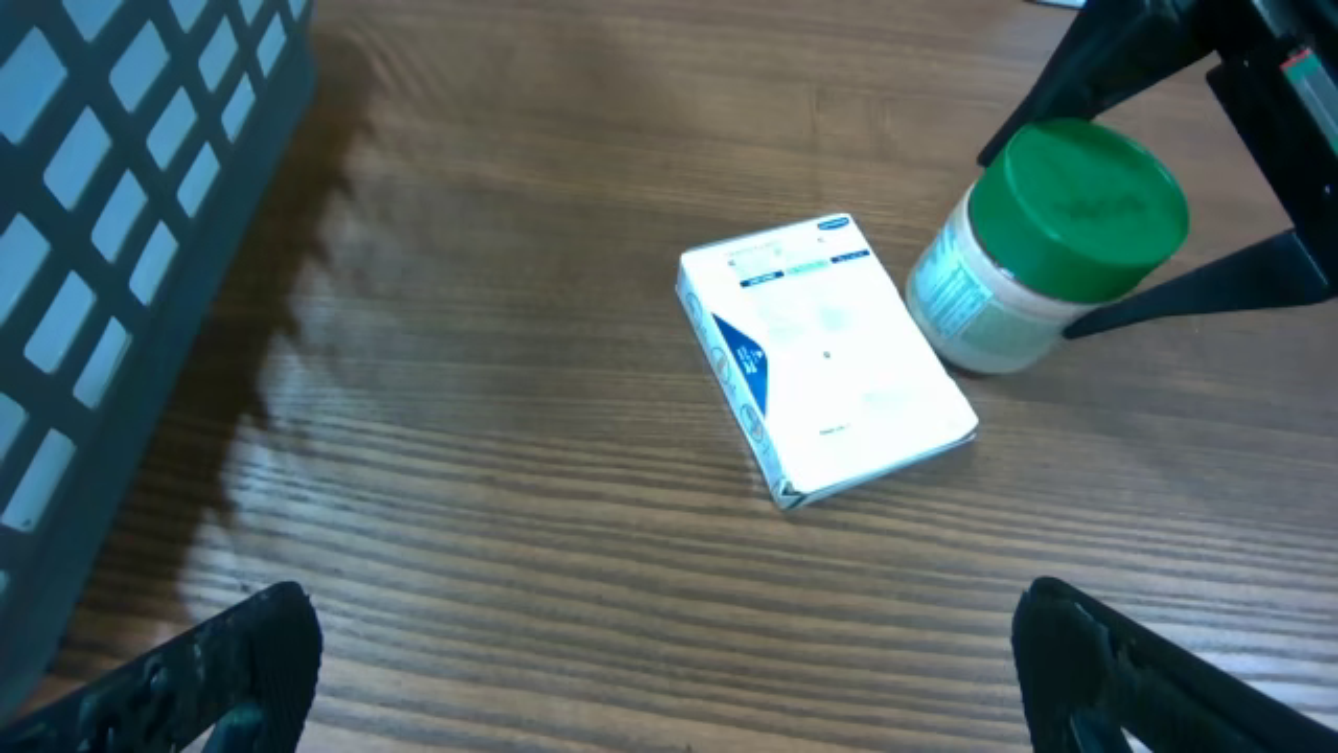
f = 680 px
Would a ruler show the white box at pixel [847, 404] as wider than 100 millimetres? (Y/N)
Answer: N
